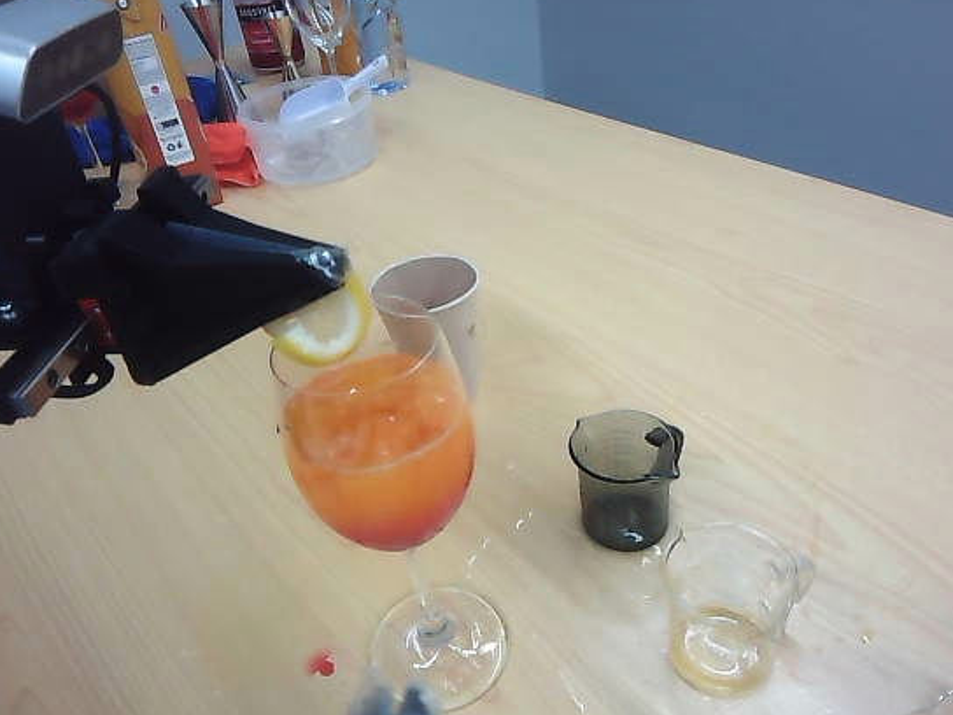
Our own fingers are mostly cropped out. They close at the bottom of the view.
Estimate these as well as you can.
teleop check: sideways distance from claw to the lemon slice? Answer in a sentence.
I'd say 5.7 cm to the left.
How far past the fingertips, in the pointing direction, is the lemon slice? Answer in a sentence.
The lemon slice is 22.0 cm ahead.
